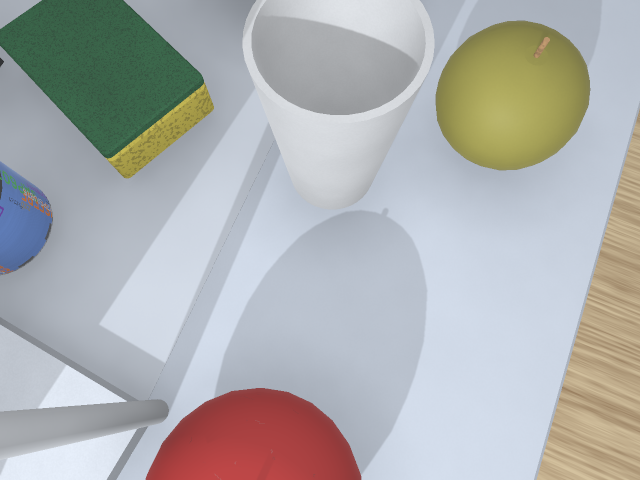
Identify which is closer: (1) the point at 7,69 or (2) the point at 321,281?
(2) the point at 321,281

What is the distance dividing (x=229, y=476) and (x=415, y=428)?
10.5 centimetres

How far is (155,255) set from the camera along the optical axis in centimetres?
25.3

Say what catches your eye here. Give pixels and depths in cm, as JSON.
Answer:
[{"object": "cup", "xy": [336, 79], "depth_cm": 22.8}]

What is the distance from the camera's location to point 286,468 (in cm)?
15.9

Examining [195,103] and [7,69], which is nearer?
[195,103]

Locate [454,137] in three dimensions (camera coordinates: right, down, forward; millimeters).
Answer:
(65, -50, 237)

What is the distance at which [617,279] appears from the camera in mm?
860

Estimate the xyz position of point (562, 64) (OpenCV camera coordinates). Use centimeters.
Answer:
(10.5, -7.6, 21.1)

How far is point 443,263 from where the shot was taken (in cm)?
25.2

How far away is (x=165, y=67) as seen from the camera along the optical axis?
24.9cm

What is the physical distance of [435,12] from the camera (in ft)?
0.975

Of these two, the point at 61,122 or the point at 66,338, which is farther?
the point at 61,122

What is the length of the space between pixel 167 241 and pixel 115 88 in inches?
3.19

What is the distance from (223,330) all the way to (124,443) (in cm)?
6.5

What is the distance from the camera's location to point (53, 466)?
0.694 ft

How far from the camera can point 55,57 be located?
25.1 centimetres

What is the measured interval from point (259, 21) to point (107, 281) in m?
0.152
